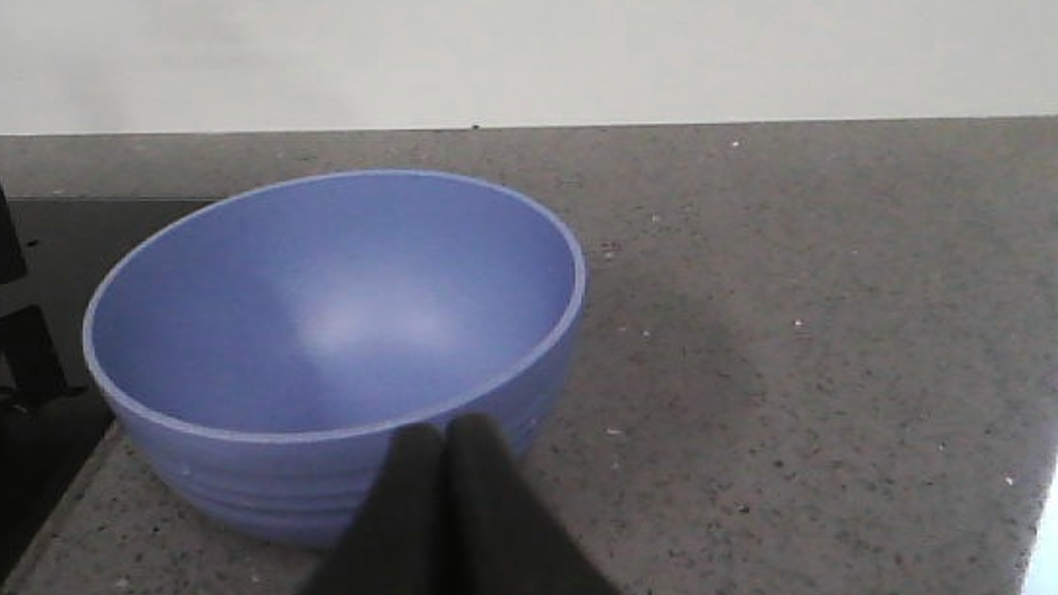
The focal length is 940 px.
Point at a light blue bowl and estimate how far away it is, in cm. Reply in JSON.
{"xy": [309, 315], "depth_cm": 35.3}
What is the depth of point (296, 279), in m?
0.353
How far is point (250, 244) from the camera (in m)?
0.345
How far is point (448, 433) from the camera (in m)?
0.109
